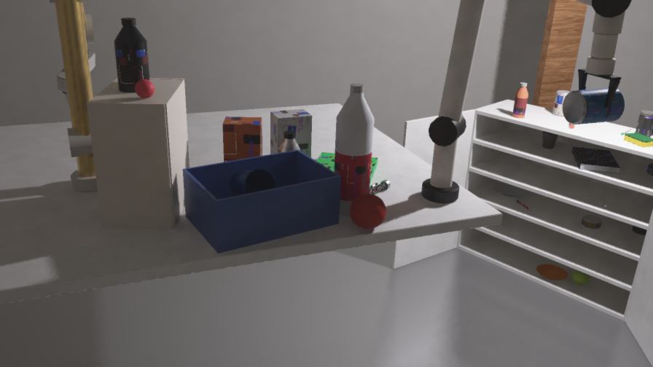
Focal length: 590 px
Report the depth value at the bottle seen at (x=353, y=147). 1.36 meters or so.
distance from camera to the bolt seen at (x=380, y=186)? 1.56 meters.
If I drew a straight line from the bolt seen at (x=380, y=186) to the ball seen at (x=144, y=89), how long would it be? Straight line: 0.65 meters.
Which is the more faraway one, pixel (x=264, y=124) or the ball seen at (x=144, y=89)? Pixel (x=264, y=124) is deeper.
